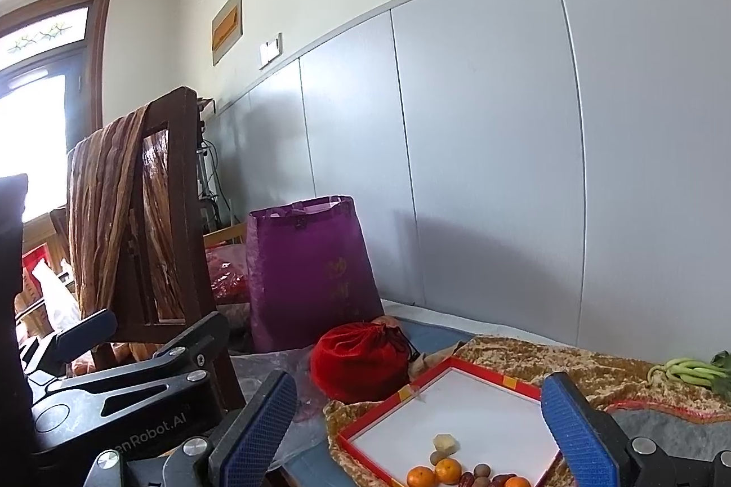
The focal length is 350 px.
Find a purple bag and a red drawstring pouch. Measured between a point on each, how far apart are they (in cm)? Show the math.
Purple bag: at (309, 264), depth: about 60.6 cm
Red drawstring pouch: at (359, 361), depth: about 54.9 cm
Offset across the image: about 18.8 cm
Depth offset = 60.6 - 54.9 = 5.7 cm
Straight-line distance = sqrt(offset across the image^2 + depth offset^2) = sqrt(18.8^2 + 5.7^2) = 19.6 cm
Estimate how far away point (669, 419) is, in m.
0.394
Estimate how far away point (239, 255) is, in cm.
82.5
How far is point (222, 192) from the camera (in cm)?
153.9
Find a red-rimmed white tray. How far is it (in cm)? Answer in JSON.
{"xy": [493, 417], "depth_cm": 50.0}
